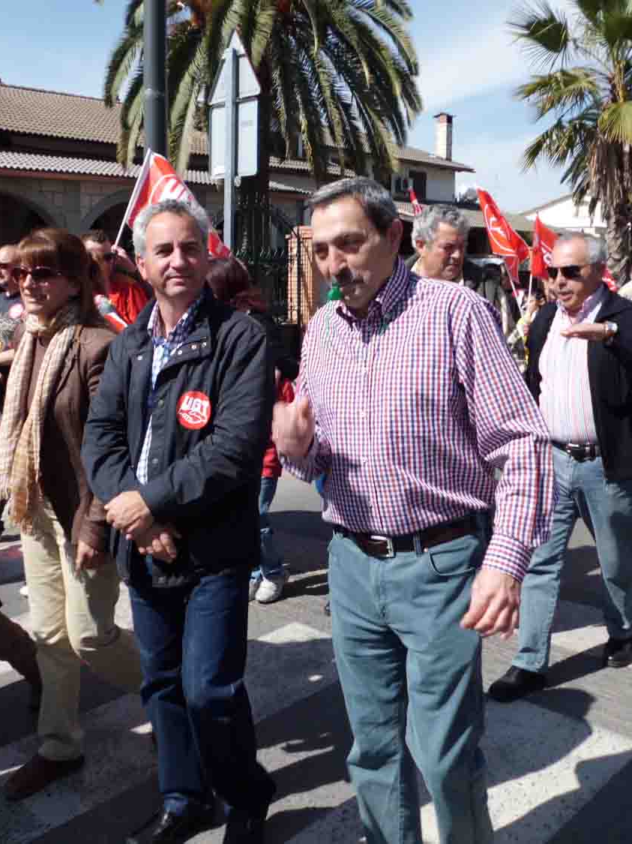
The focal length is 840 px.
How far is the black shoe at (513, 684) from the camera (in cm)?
316.6
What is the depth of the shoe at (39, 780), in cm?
259.7
